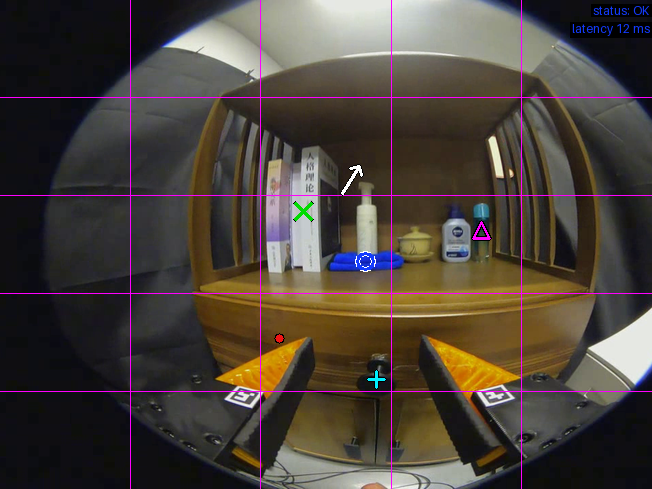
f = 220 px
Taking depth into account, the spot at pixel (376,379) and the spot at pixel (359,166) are 0.554 m apart.
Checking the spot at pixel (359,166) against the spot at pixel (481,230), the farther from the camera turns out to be the spot at pixel (359,166).
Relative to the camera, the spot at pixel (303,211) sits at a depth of 0.413 m.
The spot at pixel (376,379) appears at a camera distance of 0.164 m.
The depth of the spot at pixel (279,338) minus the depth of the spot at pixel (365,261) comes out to -0.159 m.
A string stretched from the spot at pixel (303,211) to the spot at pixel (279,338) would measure 0.262 m.
